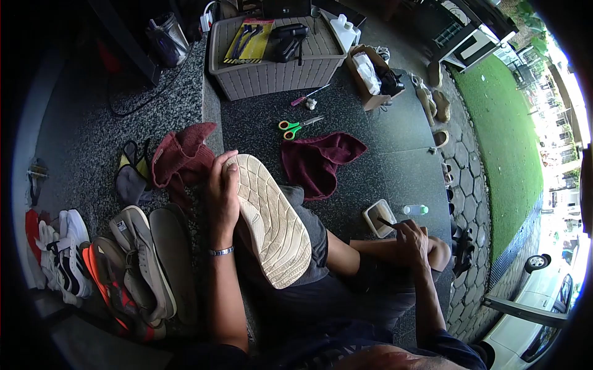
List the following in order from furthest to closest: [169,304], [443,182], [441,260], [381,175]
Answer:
1. [443,182]
2. [381,175]
3. [441,260]
4. [169,304]

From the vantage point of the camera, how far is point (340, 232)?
0.572 meters

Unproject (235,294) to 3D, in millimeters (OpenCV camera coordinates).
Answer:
(-131, 202, 312)

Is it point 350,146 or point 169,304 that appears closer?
point 169,304

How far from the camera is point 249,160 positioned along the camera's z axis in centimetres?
35.3

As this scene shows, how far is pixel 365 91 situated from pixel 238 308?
0.761 metres

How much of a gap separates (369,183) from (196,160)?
1.655 ft

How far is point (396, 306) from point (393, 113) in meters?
0.831

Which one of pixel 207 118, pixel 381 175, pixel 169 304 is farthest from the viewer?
pixel 381 175

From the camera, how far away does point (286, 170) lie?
1.818 feet

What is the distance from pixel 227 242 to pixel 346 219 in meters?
0.377

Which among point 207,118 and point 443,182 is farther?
point 443,182

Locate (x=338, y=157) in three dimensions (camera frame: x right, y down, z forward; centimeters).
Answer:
(10.4, -10.0, 56.5)

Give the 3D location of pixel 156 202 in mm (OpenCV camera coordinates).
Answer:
(-338, 27, 341)

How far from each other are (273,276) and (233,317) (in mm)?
122

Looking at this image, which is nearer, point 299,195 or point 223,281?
point 223,281

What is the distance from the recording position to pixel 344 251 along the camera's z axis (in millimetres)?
456

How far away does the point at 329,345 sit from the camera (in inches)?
10.71

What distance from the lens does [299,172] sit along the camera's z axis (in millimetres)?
550

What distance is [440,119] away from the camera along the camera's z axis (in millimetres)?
990

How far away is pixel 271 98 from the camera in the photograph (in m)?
0.581

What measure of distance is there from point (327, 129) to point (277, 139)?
166mm

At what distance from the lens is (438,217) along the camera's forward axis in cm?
80.0
